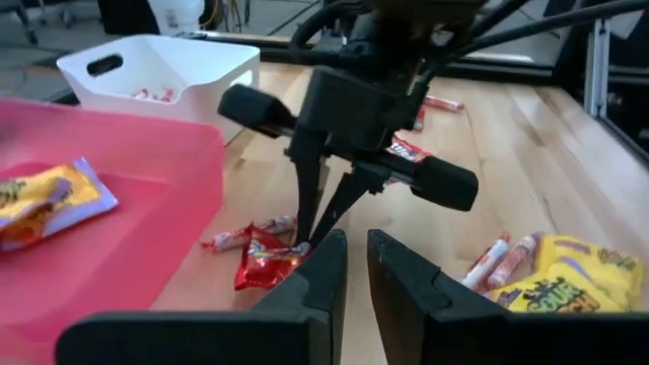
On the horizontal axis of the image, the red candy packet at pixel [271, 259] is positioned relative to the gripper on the left.
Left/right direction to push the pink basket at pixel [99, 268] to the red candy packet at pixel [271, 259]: right.
